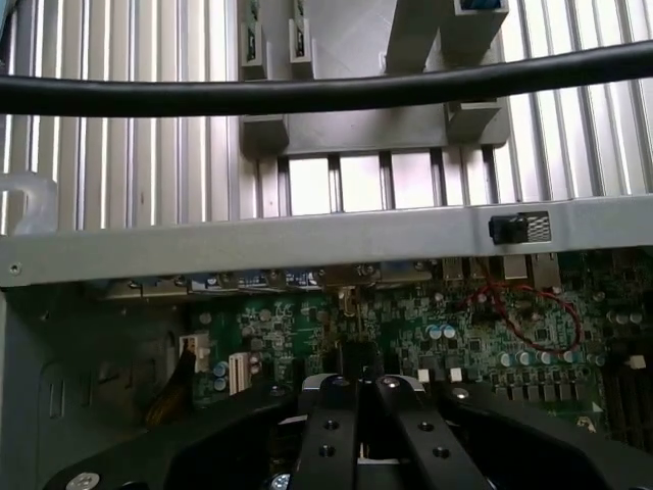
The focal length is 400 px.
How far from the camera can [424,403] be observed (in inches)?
4.05

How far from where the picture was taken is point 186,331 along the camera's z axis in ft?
0.914

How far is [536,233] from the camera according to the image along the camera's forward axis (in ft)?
0.422

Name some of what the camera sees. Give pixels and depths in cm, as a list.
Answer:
- green motherboard (429, 327): 27.2 cm

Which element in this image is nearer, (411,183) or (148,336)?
(148,336)

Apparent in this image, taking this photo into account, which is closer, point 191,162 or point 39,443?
point 39,443

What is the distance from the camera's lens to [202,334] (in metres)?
0.272

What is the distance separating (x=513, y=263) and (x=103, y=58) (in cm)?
34.5

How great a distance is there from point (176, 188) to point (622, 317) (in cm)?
33.1

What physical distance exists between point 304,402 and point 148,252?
2.64 inches

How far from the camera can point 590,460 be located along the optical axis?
0.251 ft

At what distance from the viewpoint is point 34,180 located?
6.61 inches

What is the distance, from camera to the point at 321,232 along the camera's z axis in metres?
0.128

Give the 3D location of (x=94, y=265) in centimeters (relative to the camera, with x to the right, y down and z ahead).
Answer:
(-7.3, 0.5, 12.7)

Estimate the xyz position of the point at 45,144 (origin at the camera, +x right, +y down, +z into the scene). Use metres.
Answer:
(-0.220, -0.083, 0.312)

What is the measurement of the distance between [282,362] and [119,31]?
295mm

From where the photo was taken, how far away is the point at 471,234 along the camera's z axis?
0.128m

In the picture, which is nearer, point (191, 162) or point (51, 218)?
point (51, 218)
